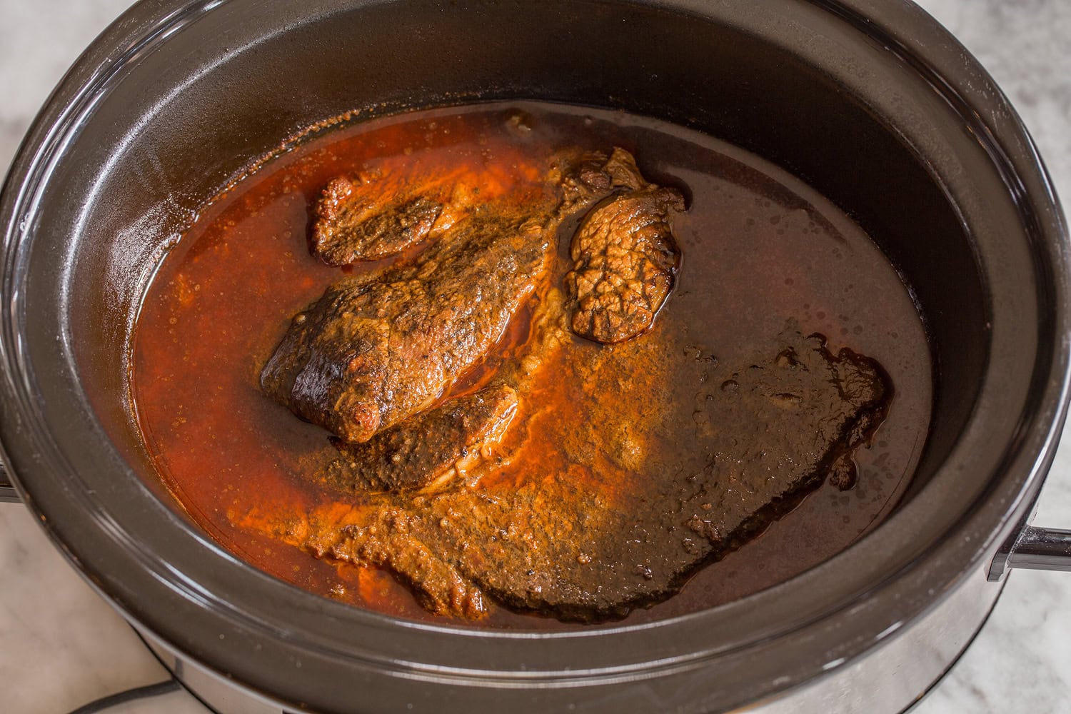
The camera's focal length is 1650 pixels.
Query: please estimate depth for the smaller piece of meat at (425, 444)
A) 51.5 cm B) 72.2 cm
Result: A) 51.5 cm
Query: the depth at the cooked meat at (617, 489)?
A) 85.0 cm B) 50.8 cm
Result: B) 50.8 cm
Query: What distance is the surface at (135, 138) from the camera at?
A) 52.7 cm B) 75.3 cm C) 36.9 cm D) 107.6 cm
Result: A) 52.7 cm
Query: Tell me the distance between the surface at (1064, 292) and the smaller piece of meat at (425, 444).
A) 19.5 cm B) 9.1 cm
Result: A) 19.5 cm
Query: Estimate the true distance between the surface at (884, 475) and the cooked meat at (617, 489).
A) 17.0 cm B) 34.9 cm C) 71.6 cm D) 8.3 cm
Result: D) 8.3 cm
